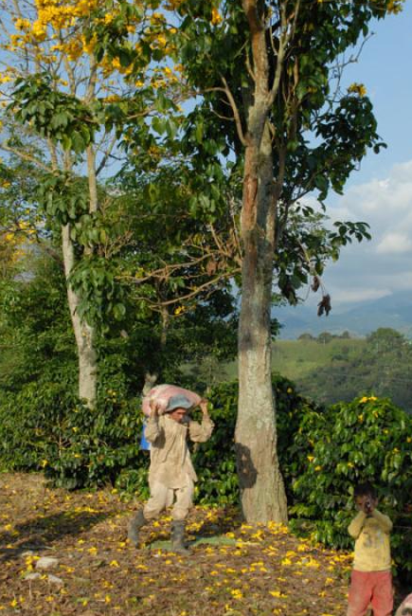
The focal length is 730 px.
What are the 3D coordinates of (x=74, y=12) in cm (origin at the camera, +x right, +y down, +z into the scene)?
(-222, -497, 1221)

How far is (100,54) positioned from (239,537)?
612cm

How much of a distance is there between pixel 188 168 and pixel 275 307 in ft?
39.7

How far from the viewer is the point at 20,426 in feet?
43.6

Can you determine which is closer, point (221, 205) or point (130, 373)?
point (221, 205)

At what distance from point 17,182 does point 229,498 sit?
11.2 meters

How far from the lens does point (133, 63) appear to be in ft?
31.9

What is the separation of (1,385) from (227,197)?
43.9ft

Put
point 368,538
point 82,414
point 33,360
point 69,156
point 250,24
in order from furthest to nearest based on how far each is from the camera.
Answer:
point 33,360 > point 69,156 > point 82,414 > point 250,24 > point 368,538

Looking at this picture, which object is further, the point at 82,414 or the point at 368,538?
the point at 82,414

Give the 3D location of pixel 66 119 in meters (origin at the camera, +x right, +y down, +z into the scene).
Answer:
(-1.73, -2.34, 9.04)

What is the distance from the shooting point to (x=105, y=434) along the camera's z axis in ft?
40.2

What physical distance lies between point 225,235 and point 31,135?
722cm

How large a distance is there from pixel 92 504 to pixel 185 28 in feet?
23.1

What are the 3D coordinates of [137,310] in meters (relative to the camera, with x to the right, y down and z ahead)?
(-1.43, 0.05, 15.17)

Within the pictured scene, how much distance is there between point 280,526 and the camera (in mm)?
9169

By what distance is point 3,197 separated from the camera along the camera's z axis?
18472mm

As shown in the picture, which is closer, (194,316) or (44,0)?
(44,0)

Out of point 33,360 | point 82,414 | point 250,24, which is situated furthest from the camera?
point 33,360

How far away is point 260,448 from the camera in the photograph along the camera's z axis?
931cm

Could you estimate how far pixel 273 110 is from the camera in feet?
33.1

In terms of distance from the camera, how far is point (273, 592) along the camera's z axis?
6767 mm

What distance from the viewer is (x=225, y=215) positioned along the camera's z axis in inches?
458
